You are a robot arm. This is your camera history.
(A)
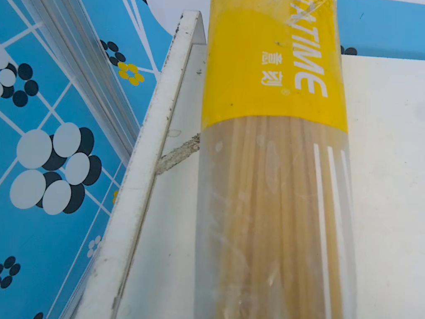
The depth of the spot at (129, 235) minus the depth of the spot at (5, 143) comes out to -25.6cm.
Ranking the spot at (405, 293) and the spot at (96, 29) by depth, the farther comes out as the spot at (96, 29).
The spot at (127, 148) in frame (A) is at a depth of 55.8cm.
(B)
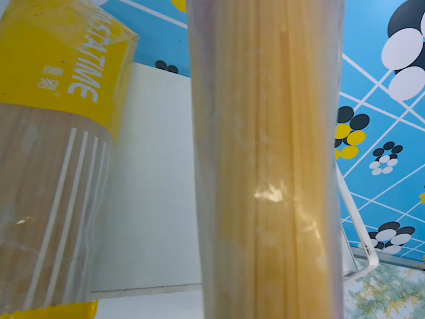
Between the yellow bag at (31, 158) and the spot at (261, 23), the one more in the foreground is the spot at (261, 23).
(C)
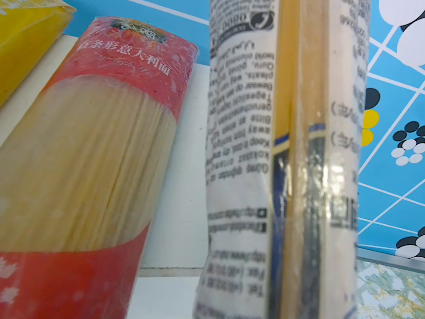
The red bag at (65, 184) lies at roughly 14.5cm from the camera.
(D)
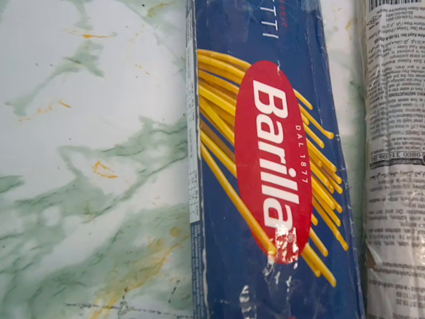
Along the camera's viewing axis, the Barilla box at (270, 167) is 11.2cm out.
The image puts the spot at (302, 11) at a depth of 14.4cm.
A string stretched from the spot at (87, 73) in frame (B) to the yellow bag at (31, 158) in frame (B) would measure 7.6cm.
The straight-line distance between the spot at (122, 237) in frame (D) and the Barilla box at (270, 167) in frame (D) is 8.0cm.
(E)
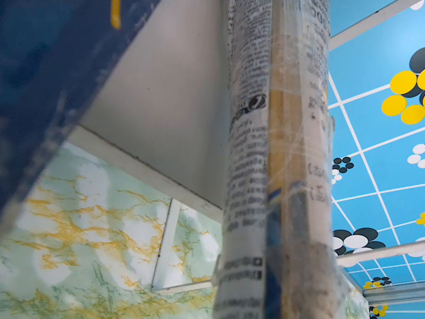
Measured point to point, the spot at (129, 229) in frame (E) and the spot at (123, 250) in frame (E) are 1.9cm apart.
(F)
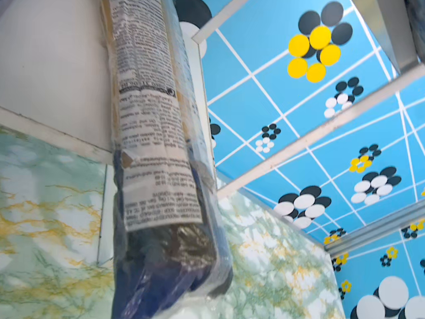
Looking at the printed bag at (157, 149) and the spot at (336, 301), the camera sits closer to the printed bag at (157, 149).
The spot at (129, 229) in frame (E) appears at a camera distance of 28.1cm.
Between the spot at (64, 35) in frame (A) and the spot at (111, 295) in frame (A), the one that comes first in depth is the spot at (111, 295) in frame (A).
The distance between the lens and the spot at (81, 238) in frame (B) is 14.1cm.
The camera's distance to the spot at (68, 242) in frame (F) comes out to 31.2cm.
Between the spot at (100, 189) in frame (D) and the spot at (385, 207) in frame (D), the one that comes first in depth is the spot at (385, 207) in frame (D).
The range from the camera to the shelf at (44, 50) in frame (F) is 18.8cm.
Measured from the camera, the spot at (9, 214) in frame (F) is 29.3cm away.
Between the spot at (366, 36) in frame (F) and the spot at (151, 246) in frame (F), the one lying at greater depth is the spot at (366, 36) in frame (F).
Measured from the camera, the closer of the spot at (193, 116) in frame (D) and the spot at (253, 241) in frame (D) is the spot at (253, 241) in frame (D).
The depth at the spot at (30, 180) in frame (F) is 32.1cm.
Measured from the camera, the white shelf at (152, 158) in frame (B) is 22.4cm away.
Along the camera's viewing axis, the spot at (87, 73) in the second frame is 21.0cm out.
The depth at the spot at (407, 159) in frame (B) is 47.6cm.
